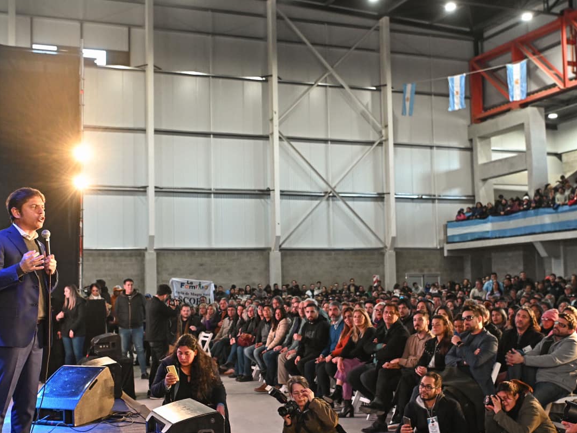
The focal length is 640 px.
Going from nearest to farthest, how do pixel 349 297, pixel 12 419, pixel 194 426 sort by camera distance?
pixel 12 419 → pixel 194 426 → pixel 349 297

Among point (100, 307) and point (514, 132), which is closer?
point (100, 307)

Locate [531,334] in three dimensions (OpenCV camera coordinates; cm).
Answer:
(223, 109, 595)

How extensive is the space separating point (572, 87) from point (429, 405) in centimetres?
1327

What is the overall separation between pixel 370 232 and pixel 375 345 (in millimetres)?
11087

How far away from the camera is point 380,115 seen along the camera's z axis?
1810 centimetres

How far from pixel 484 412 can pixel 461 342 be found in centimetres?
66

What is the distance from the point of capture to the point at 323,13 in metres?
17.8

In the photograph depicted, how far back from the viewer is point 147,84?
15.4 meters

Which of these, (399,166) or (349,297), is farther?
(399,166)

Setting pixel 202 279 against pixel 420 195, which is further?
pixel 420 195

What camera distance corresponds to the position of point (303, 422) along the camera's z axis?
15.0 ft

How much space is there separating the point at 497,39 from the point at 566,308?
15.2 metres

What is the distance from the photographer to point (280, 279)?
16.5m

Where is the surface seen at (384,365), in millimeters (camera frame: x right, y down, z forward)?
(926, 1449, 6214)

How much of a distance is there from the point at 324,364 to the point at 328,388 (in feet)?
0.96

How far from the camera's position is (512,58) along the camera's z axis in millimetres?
17698

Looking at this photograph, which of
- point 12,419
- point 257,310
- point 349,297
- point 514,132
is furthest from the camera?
point 514,132

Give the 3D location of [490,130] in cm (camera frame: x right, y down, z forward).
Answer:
(575, -243, 1864)

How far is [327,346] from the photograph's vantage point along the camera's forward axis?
7775mm

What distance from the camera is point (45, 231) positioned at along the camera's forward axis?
3.19 meters

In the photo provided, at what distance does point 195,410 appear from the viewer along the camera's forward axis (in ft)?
12.8

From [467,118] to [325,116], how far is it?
4.77 m
